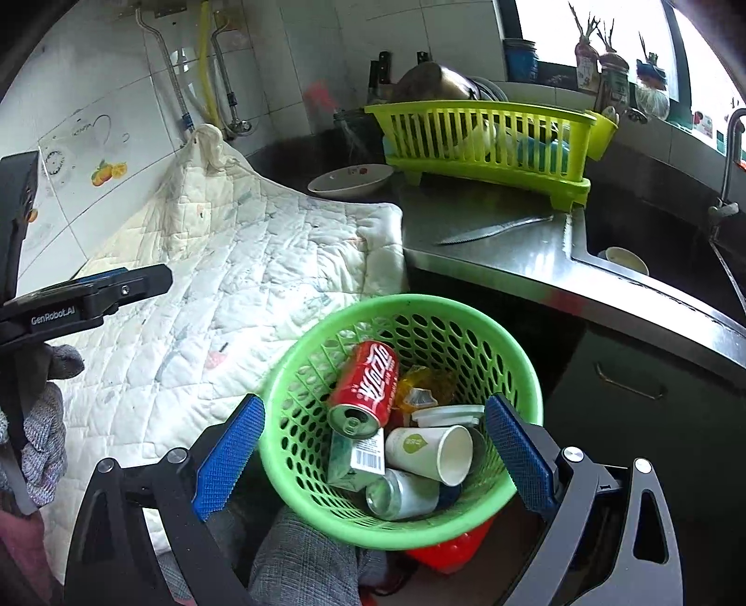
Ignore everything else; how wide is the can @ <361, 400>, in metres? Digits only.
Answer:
0.060
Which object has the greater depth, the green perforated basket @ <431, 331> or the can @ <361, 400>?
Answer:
green perforated basket
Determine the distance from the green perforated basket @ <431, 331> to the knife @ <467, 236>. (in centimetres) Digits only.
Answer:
14.0
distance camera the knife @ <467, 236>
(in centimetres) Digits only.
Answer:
36.7
